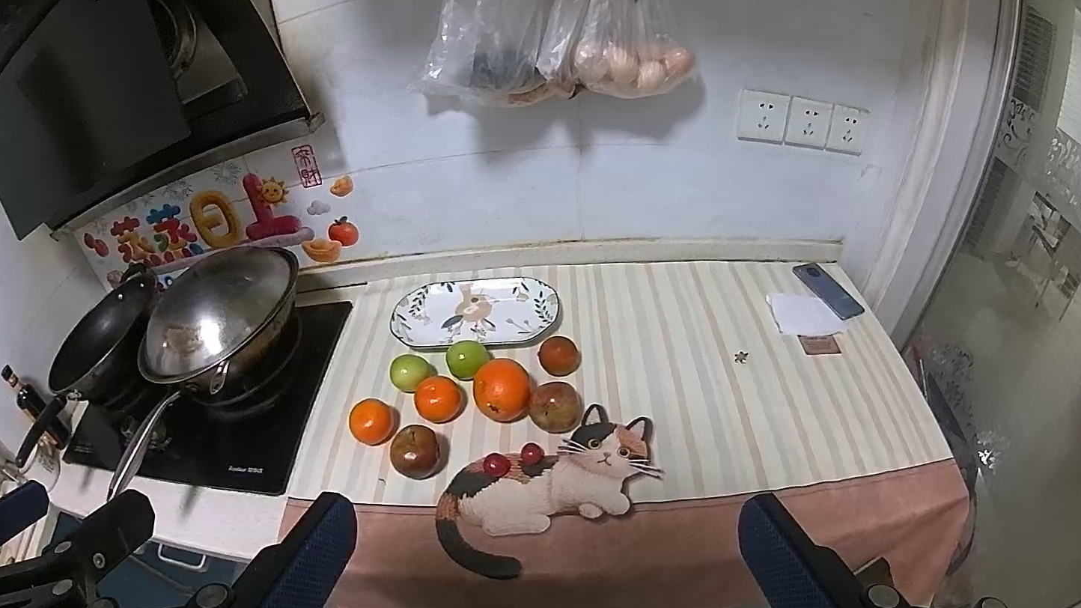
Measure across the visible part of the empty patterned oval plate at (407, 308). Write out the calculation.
True size ~ 28.5 cm
Edges: (390, 321), (561, 308)
Apparent size = sqrt((561 - 390)**2 + (321 - 308)**2) = 171 px
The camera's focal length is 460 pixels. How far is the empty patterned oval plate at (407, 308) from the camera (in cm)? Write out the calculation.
Depth = focal length * true size / apparent size = 460 * 28.5 / 171 = 76.7 cm
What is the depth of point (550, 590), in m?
0.49
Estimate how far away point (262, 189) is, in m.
0.70
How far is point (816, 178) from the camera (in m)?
0.70
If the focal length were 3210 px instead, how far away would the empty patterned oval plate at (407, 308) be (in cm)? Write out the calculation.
Depth = focal length * true size / apparent size = 3210 * 28.5 / 171 = 535.0 cm
